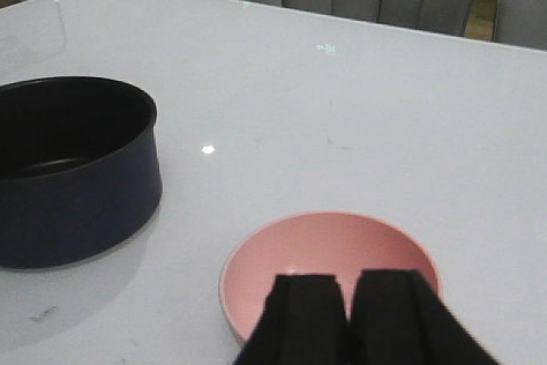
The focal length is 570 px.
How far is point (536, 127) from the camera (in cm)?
64.1
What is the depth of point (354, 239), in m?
0.402
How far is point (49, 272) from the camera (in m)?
0.424
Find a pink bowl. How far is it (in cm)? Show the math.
Location: (316, 244)
Edges: (220, 291), (417, 241)
Size in the image = sqrt((417 - 220)^2 + (291 - 241)^2) = 203 px
Actual size ≈ 13.4 cm
Depth = focal length * actual size / size in the image = 570 * 13.4 / 203 = 37.6 cm
